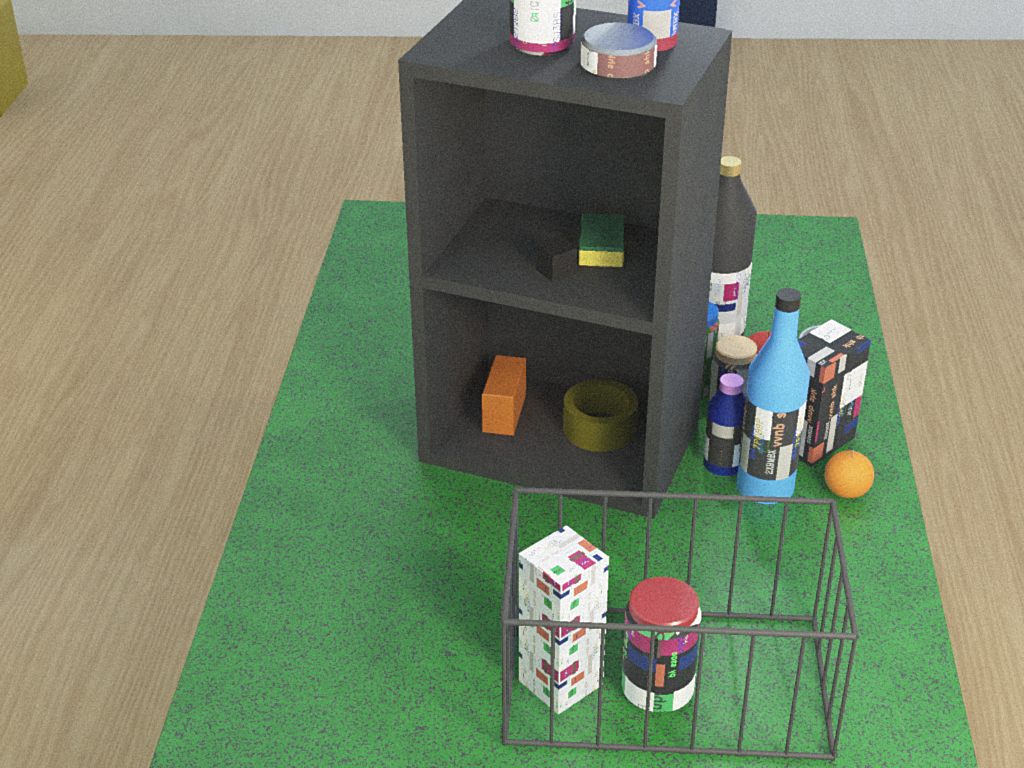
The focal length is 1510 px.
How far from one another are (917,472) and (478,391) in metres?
1.22

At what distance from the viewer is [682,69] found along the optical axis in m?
1.69

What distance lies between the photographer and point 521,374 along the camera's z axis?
2079 millimetres

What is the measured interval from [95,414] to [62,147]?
50.37 inches

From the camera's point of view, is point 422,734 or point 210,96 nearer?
point 422,734

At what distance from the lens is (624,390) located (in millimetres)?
2070

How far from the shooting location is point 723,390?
77.22 inches

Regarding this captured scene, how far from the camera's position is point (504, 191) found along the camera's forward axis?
201.6cm

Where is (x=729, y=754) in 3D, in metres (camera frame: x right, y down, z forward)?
(0.235, 0.401, 1.632)

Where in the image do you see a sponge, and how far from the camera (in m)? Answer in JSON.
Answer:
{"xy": [602, 240], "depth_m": 1.882}

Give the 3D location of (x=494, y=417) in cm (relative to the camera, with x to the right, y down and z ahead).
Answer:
(-2.4, 4.6, 205.3)

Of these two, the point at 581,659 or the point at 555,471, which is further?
the point at 555,471

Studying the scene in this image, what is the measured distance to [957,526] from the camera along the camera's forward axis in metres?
2.87

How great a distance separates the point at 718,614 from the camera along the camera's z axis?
1801mm

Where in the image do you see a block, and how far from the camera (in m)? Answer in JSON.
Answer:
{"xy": [504, 395], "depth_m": 2.031}

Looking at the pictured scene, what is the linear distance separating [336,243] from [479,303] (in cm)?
50.8

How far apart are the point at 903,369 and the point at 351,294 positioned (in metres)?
1.43

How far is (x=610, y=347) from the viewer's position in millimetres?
2096
